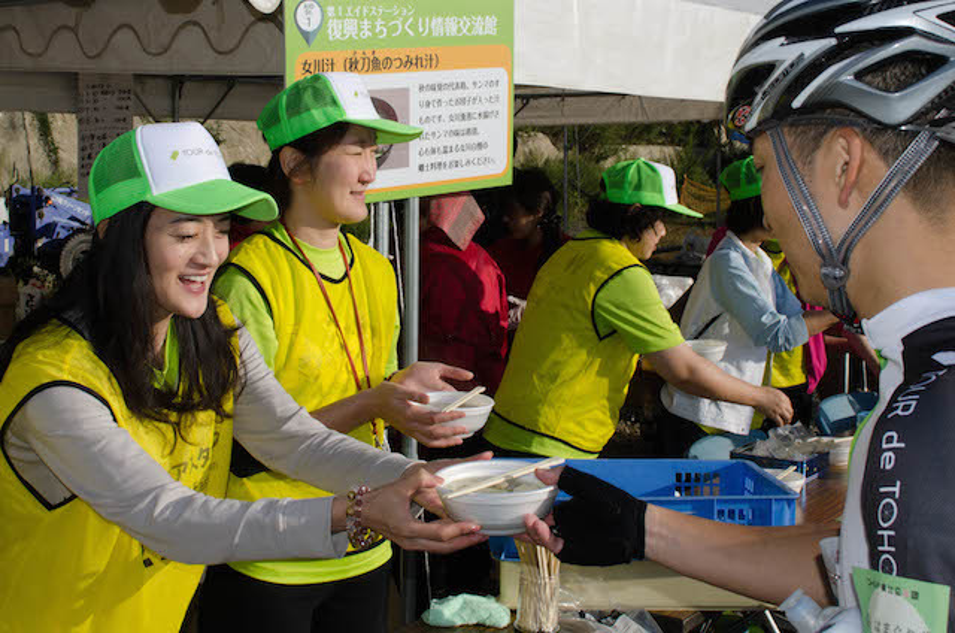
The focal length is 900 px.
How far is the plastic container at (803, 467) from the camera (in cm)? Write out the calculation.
Edge pixels: (730, 455), (828, 467)
Actual size ≈ 34.1 cm
Size in the image = √((828 - 730)² + (467 - 455)²) = 99 px
Depth = focal length × actual size / size in the image = 900 × 34.1 / 99 = 310.0 cm
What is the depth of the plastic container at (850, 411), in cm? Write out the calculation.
Edge pixels: (815, 412), (874, 406)
Actual size ≈ 25.6 cm
Size in the image = √((874 - 815)² + (412 - 406)²) = 59 px
Depth = focal length × actual size / size in the image = 900 × 25.6 / 59 = 390.5 cm
